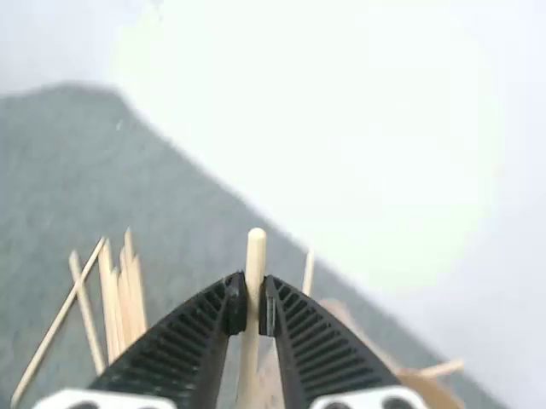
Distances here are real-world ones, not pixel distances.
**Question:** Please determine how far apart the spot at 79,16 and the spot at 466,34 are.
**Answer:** 62.2 cm.

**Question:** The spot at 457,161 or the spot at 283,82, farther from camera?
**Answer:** The spot at 283,82.

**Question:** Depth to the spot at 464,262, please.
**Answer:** 45.5 cm.

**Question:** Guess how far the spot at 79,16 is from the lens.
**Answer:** 66.3 cm.

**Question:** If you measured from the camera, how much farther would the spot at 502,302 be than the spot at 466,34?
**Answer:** 8.3 cm.

